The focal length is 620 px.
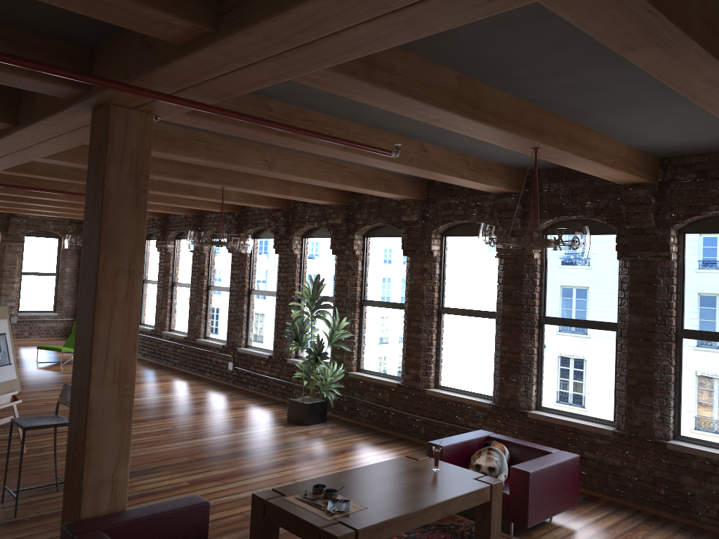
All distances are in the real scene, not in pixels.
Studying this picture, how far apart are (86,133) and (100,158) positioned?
1.08 metres

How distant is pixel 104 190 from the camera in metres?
3.79

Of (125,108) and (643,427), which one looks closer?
(125,108)

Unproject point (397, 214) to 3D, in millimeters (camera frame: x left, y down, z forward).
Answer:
(-514, -361, 8508)

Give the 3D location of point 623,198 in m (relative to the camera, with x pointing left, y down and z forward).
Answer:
(-2.59, -0.42, 6.09)

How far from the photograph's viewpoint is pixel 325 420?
878 centimetres

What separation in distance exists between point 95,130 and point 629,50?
10.2 ft

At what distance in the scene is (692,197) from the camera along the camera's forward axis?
581 cm

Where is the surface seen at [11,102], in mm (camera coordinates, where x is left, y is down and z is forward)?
(2666, -1057, 4766)

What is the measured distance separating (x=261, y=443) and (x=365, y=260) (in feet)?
9.85

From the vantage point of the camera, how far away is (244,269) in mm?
11281

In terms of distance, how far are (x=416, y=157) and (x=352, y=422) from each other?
15.1 ft

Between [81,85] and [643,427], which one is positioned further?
[643,427]

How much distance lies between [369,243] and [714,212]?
4695mm

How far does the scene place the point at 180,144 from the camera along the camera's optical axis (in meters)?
5.74

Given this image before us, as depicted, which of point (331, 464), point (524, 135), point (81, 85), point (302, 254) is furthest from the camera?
point (302, 254)

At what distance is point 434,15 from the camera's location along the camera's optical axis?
2.30 meters

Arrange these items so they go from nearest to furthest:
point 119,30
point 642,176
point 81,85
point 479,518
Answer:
1. point 119,30
2. point 81,85
3. point 479,518
4. point 642,176

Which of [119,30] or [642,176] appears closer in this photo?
[119,30]

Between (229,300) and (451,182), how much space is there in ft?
20.5

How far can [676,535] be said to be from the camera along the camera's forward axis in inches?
211

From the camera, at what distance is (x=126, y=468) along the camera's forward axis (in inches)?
153

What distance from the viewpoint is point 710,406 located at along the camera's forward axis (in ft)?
18.9
